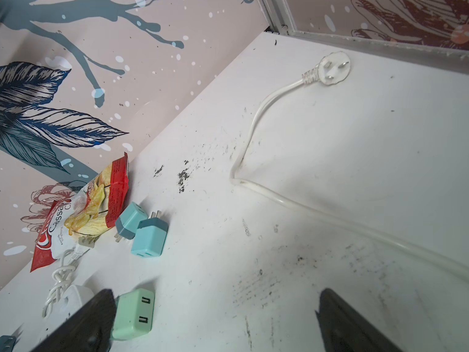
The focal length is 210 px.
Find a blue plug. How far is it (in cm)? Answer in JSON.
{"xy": [153, 227], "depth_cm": 27.8}
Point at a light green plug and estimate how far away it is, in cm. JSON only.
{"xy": [132, 325], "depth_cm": 21.4}
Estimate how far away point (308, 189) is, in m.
0.198
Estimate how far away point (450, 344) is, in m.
0.107
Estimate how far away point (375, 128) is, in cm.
18.8
